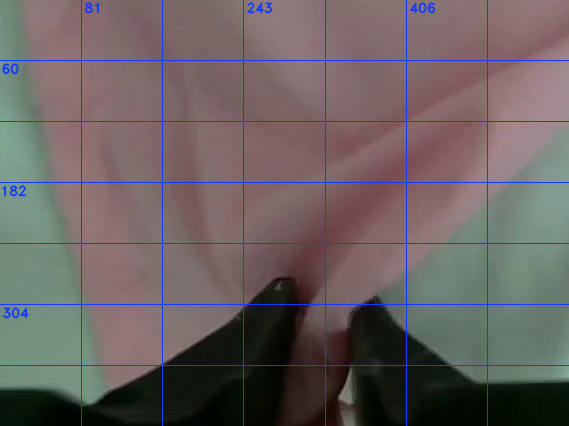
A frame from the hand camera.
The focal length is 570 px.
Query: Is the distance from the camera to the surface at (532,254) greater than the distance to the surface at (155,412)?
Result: Yes.
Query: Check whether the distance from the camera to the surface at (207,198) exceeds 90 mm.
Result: Yes.
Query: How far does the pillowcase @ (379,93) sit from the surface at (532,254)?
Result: Around 80 mm.
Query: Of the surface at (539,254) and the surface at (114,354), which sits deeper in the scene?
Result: The surface at (114,354) is the more distant one.
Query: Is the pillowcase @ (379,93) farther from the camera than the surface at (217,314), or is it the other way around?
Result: My answer is the surface at (217,314).
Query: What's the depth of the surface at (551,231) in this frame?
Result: It's about 193 mm away.
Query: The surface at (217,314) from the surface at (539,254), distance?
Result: 125 mm
